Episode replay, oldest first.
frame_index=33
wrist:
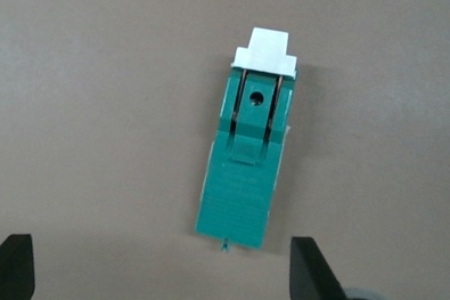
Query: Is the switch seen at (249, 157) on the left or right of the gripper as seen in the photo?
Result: right
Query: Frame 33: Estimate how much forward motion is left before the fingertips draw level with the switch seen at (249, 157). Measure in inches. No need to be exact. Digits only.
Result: 5
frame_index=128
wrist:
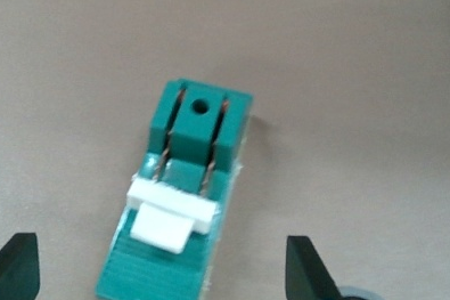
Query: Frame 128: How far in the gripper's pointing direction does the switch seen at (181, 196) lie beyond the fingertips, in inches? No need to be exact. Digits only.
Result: 1
